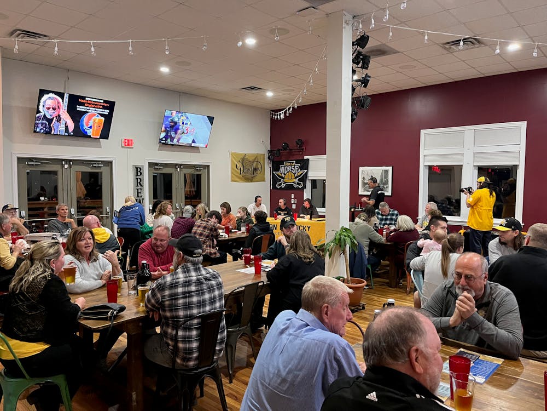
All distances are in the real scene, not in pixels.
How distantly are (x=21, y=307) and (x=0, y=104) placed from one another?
5.38m

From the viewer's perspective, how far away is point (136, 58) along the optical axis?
7031 millimetres

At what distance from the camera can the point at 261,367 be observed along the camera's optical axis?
1.77m

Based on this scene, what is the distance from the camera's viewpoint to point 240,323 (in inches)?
142

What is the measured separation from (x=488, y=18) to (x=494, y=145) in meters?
3.48

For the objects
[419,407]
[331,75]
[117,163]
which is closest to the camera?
[419,407]

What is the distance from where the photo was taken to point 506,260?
2.96 meters

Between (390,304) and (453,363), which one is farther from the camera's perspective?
(390,304)

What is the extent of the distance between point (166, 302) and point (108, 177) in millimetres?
6594

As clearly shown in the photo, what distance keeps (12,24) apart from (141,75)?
2.82 metres

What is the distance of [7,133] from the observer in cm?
711

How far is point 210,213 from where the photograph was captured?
6.11 m

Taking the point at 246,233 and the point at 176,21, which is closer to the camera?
the point at 176,21

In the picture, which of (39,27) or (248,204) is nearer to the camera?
(39,27)

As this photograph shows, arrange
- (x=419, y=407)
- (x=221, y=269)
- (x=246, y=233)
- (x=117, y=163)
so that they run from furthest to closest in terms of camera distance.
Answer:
1. (x=117, y=163)
2. (x=246, y=233)
3. (x=221, y=269)
4. (x=419, y=407)

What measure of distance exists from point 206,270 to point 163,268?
1311mm

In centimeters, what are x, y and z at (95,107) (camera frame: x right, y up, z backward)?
(-352, 195, -801)

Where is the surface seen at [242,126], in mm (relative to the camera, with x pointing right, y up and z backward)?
(-856, 2175, -11180)

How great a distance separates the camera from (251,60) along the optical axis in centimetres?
715

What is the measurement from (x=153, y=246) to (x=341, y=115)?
112 inches

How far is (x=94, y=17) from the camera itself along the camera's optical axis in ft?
17.3

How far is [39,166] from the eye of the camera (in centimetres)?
757

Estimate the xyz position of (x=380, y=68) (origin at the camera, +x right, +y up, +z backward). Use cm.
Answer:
(199, 255, -750)
